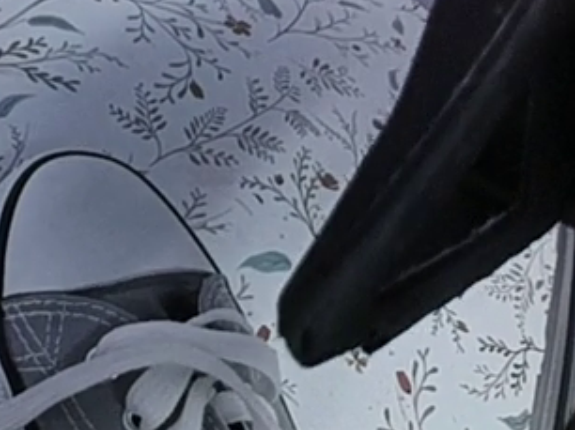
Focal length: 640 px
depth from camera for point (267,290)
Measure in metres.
~0.255 metres.
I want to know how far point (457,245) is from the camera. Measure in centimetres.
~10.6 centimetres.
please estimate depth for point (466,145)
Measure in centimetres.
~8.7 centimetres.
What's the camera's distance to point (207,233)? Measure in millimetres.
~255 millimetres.
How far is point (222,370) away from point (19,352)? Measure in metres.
~0.053 metres.
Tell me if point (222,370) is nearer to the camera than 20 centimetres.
Yes.
